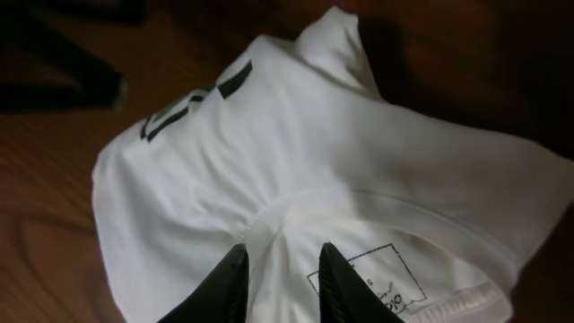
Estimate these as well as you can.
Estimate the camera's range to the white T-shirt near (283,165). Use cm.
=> Approx. 16.2 cm.
